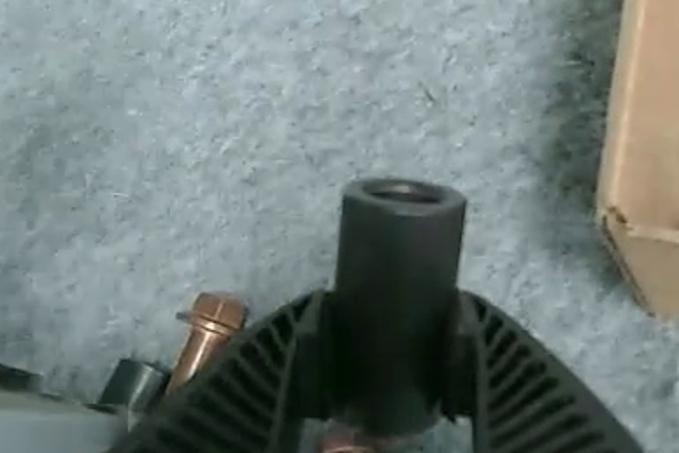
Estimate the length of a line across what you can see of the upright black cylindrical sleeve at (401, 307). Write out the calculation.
Actual size ≈ 1.8 cm
Edge pixels: (337, 301), (452, 312)
Size in the image = √((452 - 337)² + (312 - 301)²) = 116 px
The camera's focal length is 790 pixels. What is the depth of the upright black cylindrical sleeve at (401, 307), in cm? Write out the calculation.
Depth = focal length × actual size / size in the image = 790 × 1.8 / 116 = 12.3 cm
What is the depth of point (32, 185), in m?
0.302
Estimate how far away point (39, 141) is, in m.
0.316
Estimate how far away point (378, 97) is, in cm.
25.2
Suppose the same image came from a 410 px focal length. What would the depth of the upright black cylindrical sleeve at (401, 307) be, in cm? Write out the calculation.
Depth = focal length × actual size / size in the image = 410 × 1.8 / 116 = 6.4 cm
